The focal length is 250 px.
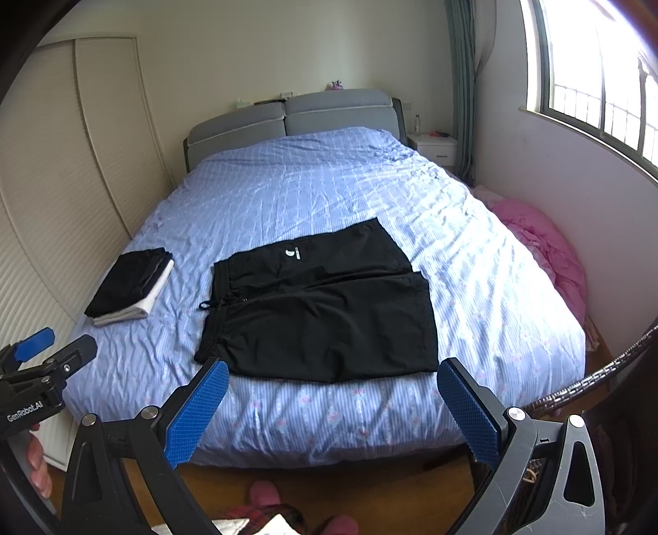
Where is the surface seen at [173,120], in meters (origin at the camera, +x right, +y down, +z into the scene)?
(-1.527, -1.567, 1.724)

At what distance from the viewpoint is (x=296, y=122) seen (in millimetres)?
1683

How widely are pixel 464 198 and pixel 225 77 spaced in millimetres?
2197

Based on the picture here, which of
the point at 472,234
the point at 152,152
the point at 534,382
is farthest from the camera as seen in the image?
the point at 152,152

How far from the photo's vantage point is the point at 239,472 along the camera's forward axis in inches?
28.58

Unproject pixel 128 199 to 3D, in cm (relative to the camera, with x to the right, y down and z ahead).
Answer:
(-168.7, -69.4, 151.5)

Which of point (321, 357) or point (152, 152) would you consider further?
point (152, 152)

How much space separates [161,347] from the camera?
0.529 m

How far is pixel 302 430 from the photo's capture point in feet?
1.389

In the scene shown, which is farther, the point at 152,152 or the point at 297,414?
the point at 152,152

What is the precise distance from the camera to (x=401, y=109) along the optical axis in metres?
1.700

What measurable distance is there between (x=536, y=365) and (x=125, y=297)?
109.6 cm

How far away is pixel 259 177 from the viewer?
124.9 centimetres

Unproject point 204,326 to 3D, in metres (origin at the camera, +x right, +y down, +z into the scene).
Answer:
(-0.311, 0.106, 0.558)

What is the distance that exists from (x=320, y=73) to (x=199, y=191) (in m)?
1.487

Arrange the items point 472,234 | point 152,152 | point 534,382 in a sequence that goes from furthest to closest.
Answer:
point 152,152 > point 472,234 > point 534,382

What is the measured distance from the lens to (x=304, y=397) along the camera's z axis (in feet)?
1.471

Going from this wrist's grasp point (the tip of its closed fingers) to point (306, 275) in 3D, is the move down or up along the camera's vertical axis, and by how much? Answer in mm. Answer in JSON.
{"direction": "up", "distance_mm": 57}

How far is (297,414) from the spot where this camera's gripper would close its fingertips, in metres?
0.376

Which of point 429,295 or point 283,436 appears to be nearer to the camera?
point 283,436

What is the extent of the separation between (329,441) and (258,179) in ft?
4.010

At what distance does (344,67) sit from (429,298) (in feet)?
7.140

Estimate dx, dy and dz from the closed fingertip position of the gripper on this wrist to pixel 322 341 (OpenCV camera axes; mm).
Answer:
(-21, 83, 383)

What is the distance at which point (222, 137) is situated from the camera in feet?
5.524

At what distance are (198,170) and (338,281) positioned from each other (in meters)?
1.595

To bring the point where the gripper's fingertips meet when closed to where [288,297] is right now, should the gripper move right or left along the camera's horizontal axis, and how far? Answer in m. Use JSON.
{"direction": "left", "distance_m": 0.099}

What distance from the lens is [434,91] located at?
1728 mm
